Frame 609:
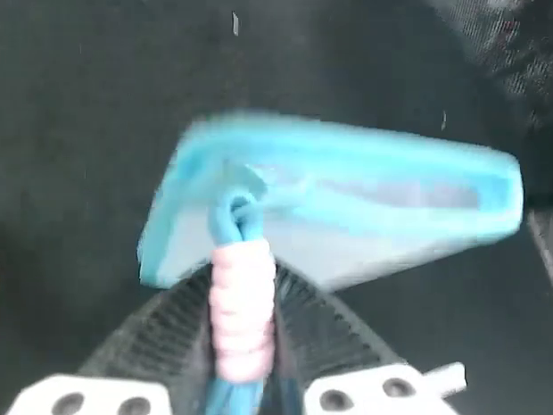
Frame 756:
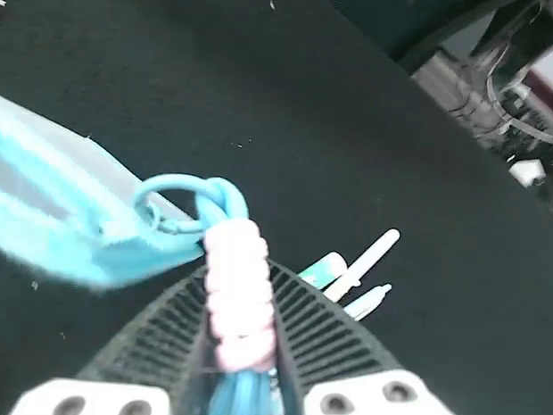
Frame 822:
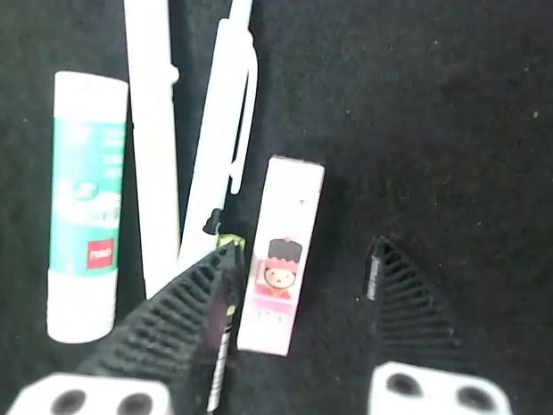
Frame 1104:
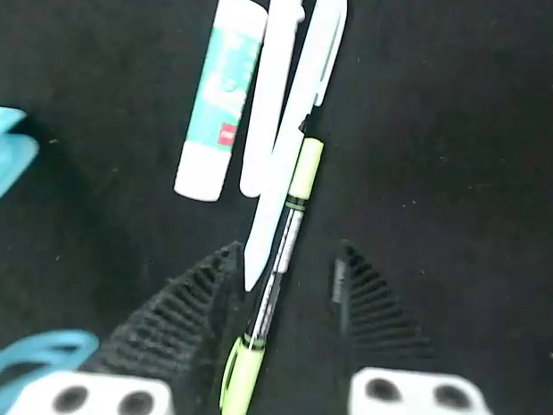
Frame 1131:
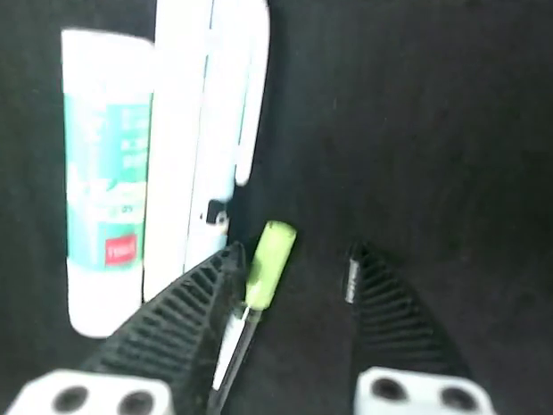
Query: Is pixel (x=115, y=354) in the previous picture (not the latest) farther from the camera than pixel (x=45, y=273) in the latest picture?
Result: no
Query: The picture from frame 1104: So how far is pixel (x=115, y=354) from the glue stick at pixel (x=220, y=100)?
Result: 10.5 cm
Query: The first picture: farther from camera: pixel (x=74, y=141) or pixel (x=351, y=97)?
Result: pixel (x=351, y=97)
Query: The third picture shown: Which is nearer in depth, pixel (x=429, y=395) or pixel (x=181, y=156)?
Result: pixel (x=429, y=395)
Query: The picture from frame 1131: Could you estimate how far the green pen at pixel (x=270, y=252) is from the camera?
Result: 11.9 cm
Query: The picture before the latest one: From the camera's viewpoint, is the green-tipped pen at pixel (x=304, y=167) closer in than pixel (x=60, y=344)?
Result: yes
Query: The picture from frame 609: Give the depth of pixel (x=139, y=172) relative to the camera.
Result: 31.4 cm
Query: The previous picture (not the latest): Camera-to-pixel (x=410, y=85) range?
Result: 17.0 cm
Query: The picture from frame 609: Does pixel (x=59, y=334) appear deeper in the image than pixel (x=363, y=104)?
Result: no
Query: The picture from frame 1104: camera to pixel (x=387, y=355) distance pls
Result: 8.7 cm
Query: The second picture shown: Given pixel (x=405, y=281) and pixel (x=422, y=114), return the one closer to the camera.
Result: pixel (x=405, y=281)
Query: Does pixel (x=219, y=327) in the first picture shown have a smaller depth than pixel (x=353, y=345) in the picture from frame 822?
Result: yes
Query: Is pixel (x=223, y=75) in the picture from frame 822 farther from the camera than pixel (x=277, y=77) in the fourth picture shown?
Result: no
